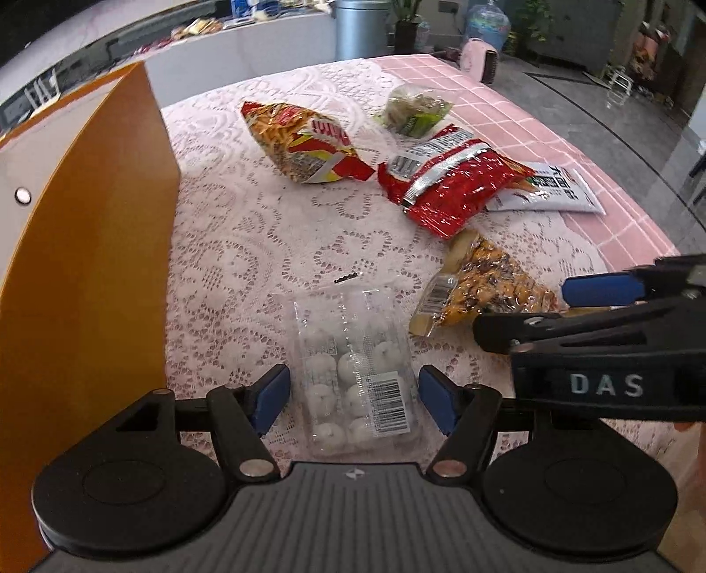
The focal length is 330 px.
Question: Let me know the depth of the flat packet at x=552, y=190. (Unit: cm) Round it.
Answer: 23 cm from the camera.

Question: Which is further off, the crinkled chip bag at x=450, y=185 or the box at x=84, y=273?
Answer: I think the crinkled chip bag.

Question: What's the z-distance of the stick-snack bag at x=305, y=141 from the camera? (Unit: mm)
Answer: Close to 183 mm.

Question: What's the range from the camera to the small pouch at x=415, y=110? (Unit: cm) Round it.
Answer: It's roughly 24 cm from the lens.

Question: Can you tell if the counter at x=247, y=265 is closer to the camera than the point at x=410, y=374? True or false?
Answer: False.

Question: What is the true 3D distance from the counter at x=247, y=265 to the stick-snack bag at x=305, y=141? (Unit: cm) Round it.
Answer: Looks like 8 cm.

